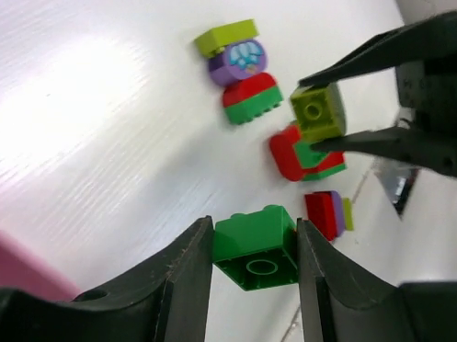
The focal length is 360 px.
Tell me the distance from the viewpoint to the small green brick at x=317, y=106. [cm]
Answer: Roughly 27.3 centimetres from the viewpoint.
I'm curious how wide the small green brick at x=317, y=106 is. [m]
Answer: 0.039 metres
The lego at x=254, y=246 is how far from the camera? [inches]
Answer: The camera is 5.4 inches from the lego at x=254, y=246.
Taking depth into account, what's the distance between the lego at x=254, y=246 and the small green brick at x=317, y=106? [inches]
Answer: 6.5 inches
